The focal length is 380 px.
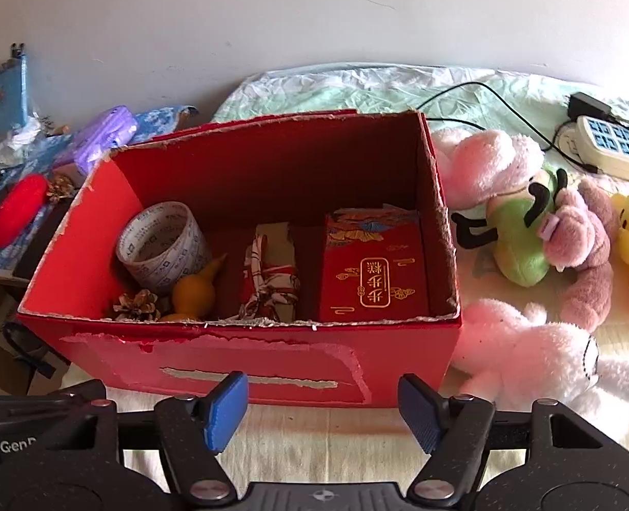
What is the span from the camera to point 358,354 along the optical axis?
19.4 cm

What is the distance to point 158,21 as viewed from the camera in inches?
24.18

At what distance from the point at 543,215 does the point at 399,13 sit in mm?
468

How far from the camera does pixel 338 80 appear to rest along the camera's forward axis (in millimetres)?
601

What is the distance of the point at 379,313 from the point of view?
27.1 cm

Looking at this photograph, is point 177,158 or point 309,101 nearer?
point 177,158

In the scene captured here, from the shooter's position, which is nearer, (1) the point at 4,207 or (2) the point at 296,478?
(2) the point at 296,478

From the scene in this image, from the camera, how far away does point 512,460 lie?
208mm

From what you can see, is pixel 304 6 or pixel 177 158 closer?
pixel 177 158

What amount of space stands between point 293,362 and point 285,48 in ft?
2.038

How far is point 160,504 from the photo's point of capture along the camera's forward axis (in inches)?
1.87

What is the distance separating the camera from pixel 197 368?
231mm

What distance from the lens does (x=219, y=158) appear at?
0.333 m

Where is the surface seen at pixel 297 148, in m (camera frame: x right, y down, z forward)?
(-0.015, -0.091, 0.320)

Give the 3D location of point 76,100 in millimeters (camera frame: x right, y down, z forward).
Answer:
(-600, -404, 775)

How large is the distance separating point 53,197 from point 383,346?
625 millimetres

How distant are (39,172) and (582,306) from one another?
97.6 cm
